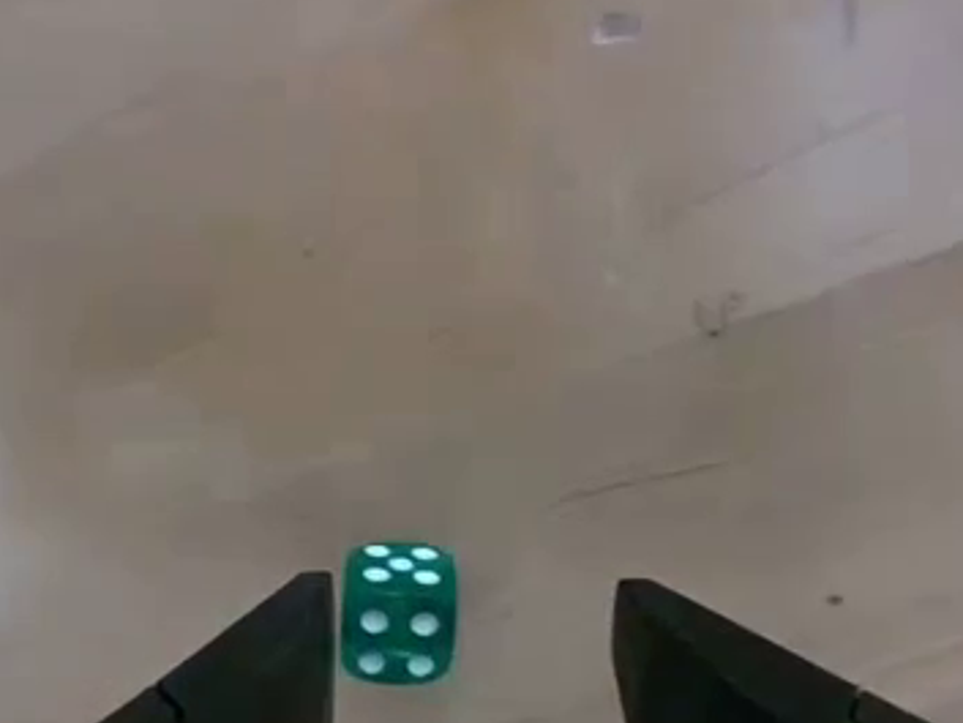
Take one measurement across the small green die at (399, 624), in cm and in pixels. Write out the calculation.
True span ≈ 1.8 cm
Endpoints: (399, 544), (399, 686)
Span in pixels = 686 - 544 = 142 px
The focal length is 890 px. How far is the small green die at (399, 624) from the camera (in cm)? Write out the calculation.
Distance = focal length × true span / span in pixels = 890 × 1.8 / 142 = 11.3 cm
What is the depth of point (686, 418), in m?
0.109
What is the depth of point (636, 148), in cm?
9.7
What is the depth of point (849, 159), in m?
0.097
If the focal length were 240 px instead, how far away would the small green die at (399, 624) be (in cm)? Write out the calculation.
Distance = focal length × true span / span in pixels = 240 × 1.8 / 142 = 3.0 cm
